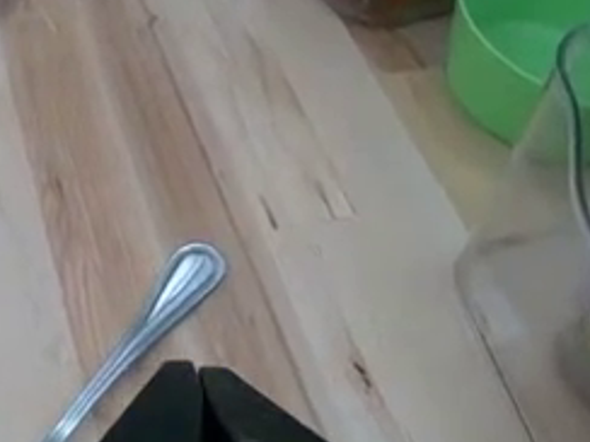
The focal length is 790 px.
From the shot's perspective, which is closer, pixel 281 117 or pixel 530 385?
pixel 530 385

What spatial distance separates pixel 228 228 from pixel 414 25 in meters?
0.175

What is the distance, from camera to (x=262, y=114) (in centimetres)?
37.7

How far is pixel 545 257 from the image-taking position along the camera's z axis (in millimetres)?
360

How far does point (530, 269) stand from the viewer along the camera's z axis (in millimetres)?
354

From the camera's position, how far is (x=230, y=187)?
346mm

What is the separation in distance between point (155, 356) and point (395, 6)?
23.5 cm

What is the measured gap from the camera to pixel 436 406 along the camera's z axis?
0.304 m

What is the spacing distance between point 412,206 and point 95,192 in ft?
0.454

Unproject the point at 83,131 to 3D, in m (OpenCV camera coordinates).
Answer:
(-0.095, -0.040, 0.345)

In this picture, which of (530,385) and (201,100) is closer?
(530,385)

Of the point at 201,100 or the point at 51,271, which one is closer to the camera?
the point at 51,271

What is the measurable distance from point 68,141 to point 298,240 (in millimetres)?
110

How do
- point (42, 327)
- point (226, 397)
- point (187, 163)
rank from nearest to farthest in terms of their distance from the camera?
point (226, 397) < point (42, 327) < point (187, 163)

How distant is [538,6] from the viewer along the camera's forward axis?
44.6cm

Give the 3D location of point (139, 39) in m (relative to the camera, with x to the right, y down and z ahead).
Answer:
(-0.078, -0.090, 0.390)

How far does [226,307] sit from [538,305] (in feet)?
0.421

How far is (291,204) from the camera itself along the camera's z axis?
0.348 m

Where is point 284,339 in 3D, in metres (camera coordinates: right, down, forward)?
(-0.005, 0.046, 0.305)

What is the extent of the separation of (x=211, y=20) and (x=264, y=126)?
7.6 centimetres

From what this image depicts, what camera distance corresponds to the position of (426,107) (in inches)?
15.86

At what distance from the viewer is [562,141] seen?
26.5 centimetres

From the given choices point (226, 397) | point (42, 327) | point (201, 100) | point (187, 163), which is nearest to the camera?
point (226, 397)
